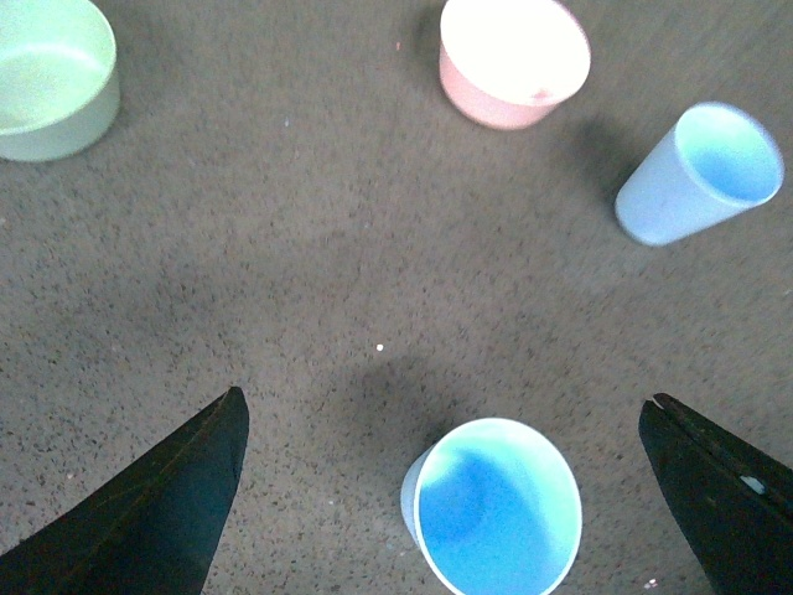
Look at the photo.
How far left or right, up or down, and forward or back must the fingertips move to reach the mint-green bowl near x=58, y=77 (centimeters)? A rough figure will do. 24 centimetres to the left / 4 centimetres up / 29 centimetres forward.
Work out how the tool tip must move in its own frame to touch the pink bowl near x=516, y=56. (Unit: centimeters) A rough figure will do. 9 centimetres to the right / 4 centimetres up / 39 centimetres forward.
